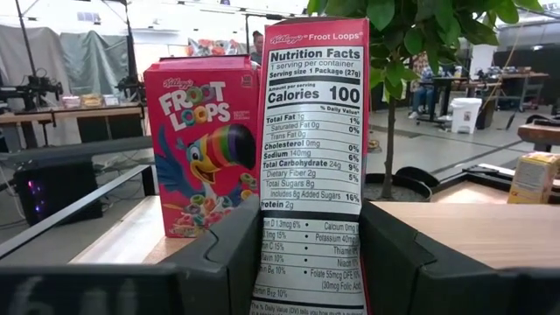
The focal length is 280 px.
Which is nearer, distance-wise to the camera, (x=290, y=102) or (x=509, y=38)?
(x=290, y=102)

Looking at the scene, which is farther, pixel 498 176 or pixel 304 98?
pixel 498 176

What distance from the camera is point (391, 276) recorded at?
2.77 inches

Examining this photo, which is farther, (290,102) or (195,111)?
(195,111)

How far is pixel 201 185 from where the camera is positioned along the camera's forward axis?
198 mm

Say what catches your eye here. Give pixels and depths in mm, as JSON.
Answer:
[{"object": "red box", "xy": [313, 166], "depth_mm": 87}]

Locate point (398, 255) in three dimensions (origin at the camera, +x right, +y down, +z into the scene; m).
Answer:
(0.028, 0.023, 0.066)

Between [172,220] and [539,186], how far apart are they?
22.72 inches

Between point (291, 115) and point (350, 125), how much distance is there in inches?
0.75

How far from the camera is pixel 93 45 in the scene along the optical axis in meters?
3.019

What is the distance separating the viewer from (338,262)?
83 mm

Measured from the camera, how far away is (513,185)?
1.642 ft

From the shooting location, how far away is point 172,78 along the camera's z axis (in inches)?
7.30

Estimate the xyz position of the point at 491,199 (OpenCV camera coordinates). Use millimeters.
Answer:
(398, 75, 534)

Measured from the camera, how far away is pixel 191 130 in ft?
0.635

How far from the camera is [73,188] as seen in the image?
7.698ft

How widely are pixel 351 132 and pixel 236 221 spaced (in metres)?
0.045
